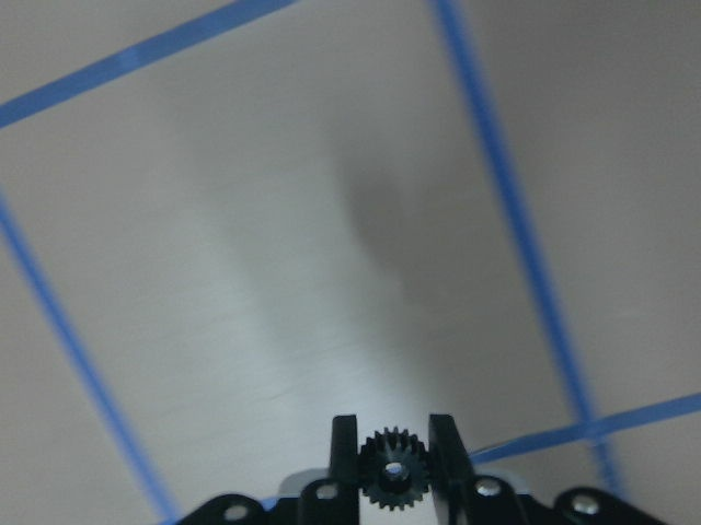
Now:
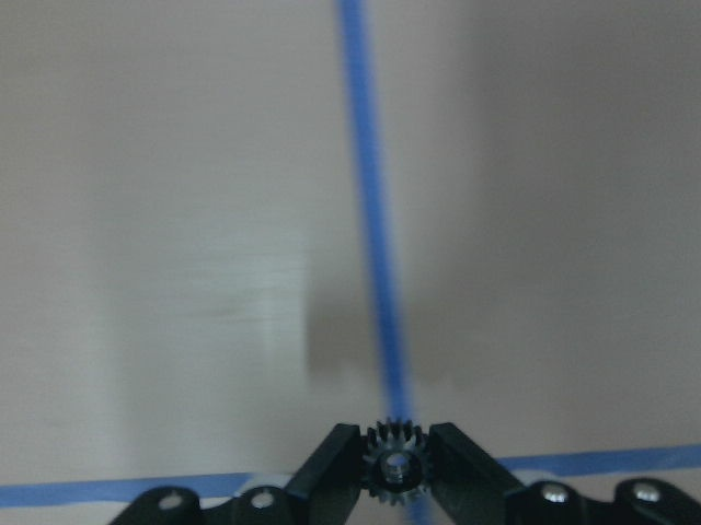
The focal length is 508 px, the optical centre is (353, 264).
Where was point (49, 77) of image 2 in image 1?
[209, 206]
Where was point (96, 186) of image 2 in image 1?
[268, 279]
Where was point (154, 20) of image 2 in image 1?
[278, 138]
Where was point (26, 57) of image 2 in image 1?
[187, 195]
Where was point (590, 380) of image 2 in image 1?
out of view
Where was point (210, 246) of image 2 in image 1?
[368, 302]
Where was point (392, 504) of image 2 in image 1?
on the gripper
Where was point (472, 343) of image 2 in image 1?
[601, 325]
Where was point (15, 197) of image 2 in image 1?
[209, 303]
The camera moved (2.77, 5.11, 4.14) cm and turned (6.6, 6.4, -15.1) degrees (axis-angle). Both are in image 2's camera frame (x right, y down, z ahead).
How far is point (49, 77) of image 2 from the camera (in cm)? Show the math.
Same point in image 1: (209, 206)
Lens distortion: small
Corrected for the turn = (209, 206) rotated by (-6.6, -6.4, 15.1) degrees = (161, 219)
Shift in y = 219 - 77 = 142 px
Pixels from centre = 219 - 264 = -45 px
Depth = (focal length * move down - pixels from centre * move ahead) / shift = (508 * 5.11 - (-45) * 4.14) / 142 = (2595.88 - (-186.3)) / 142 = 2782.18 / 142 = 19.6 cm
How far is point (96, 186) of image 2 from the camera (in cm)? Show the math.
Same point in image 1: (268, 279)
Lens distortion: small
Corrected for the turn = (268, 279) rotated by (-6.6, -6.4, 15.1) degrees = (199, 307)
Shift in y = 307 - 186 = 121 px
Pixels from centre = 307 - 264 = 43 px
Depth = (focal length * move down - pixels from centre * move ahead) / shift = (508 * 5.11 - 43 * 4.14) / 121 = (2595.88 - 178.02) / 121 = 2417.86 / 121 = 20.0 cm
